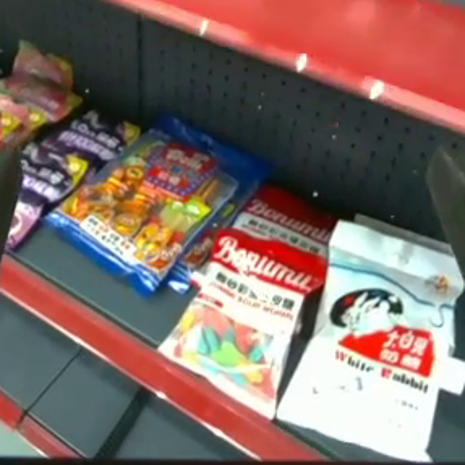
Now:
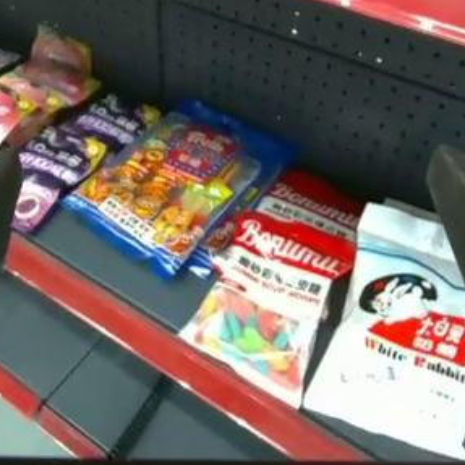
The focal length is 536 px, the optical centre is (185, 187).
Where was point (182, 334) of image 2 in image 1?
[161, 348]
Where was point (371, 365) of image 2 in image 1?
[341, 376]
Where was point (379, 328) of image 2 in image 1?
[349, 341]
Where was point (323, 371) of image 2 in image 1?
[295, 383]
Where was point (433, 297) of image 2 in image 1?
[399, 311]
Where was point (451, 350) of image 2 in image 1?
[415, 362]
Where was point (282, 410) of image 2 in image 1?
[257, 421]
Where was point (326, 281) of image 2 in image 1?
[299, 296]
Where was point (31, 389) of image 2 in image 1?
[13, 400]
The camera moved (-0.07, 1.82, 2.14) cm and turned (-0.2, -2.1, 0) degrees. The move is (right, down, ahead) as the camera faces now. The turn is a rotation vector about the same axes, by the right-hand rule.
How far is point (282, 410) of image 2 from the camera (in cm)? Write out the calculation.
In image 1: (257, 421)
Lens distortion: small
Without the rotation = (257, 421) rotated by (0.2, 2.1, 0) degrees = (277, 420)
Parallax in y = 420 - 410 = 10 px
Pixels from centre = 420 - 187 = 233 px
Depth = (focal length × move down - pixels from centre × move ahead) / parallax = (536 × 1.82 - 233 × 2.14) / 10 = (975.52 - 498.62) / 10 = 476.9 / 10 = 47.7 cm
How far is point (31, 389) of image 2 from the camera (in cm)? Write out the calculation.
In image 1: (13, 400)
Lens distortion: small
Without the rotation = (13, 400) rotated by (0.2, 2.1, 0) degrees = (35, 396)
Parallax in y = 396 - 389 = 7 px, too small to triangulate
Depth ≈ 88.6 cm
